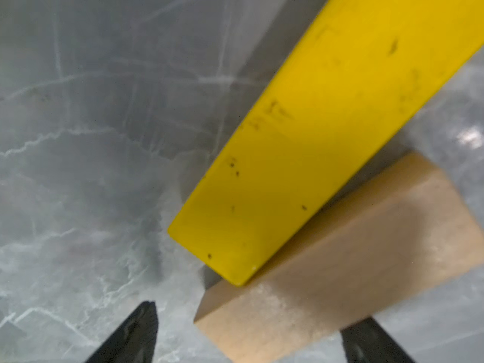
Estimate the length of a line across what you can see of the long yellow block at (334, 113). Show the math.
Physical size: about 3.0 cm
Endpoints: (284, 63), (374, 153)
Size in pixels = sqrt((374 - 284)^2 + (153 - 63)^2) = 127 px
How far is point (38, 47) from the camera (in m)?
0.081
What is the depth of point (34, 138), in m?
0.093
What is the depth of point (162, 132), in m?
0.084
